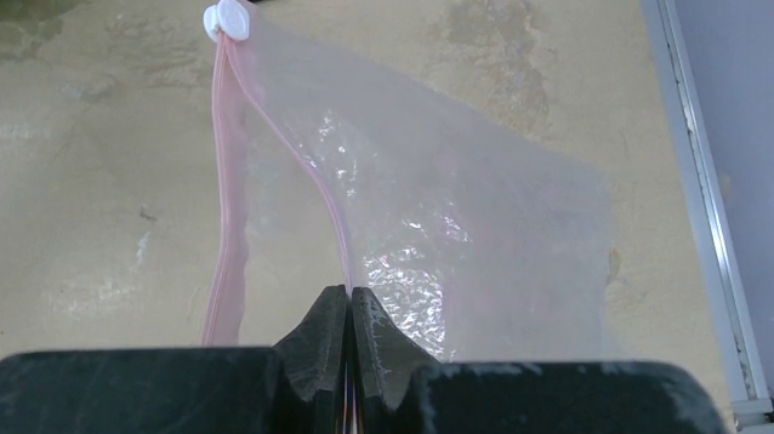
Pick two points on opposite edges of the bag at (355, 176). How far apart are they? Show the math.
Physical size ≈ 30.9 cm
Edges: (218, 170), (605, 188)
Size in the image = √((605 − 218)² + (188 − 170)²) = 387 px
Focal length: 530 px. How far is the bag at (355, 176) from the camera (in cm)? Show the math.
Distance = focal length × physical size / size in the image = 530 × 30.9 / 387 = 42.3 cm
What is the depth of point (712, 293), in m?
0.429
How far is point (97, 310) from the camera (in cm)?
36.9
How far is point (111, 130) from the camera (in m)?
0.399
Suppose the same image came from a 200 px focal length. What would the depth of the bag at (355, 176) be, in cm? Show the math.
Distance = focal length × physical size / size in the image = 200 × 30.9 / 387 = 16.0 cm
